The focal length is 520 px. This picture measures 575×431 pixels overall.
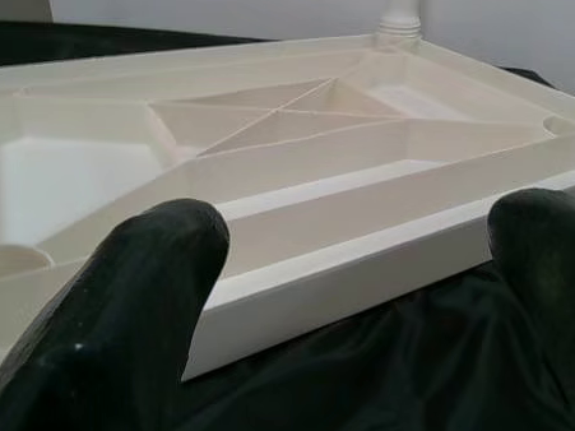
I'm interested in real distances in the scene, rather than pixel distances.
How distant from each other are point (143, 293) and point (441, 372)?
0.155 m

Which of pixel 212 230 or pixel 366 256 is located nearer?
pixel 212 230

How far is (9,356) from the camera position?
6.4 cm

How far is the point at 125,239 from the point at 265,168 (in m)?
0.201

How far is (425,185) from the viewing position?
24.4cm

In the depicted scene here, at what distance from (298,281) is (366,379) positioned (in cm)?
4.3

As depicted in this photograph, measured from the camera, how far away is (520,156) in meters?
0.271

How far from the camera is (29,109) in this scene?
1.109 ft

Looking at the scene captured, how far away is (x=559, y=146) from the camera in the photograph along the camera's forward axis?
287mm

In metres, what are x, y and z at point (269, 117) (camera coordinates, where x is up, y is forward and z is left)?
(0.062, 0.327, 0.011)

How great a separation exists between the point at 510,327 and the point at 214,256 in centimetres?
16.6

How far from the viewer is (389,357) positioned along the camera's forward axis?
20.0 cm

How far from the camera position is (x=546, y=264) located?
0.081 m

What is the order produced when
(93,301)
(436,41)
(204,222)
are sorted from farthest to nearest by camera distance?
(436,41) → (204,222) → (93,301)

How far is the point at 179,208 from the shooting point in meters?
0.092

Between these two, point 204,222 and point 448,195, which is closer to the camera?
point 204,222

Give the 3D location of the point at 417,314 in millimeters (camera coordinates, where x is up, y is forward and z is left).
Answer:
(-42, 220, -55)

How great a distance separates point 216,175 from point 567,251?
20.6 centimetres

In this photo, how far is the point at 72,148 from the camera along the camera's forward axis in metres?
0.325

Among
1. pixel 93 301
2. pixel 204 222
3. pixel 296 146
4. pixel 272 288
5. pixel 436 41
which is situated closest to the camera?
pixel 93 301

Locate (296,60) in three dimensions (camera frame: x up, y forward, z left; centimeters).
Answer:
(13.9, 45.5, -0.8)

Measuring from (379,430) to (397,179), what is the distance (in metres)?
0.108

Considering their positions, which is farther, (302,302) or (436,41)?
(436,41)
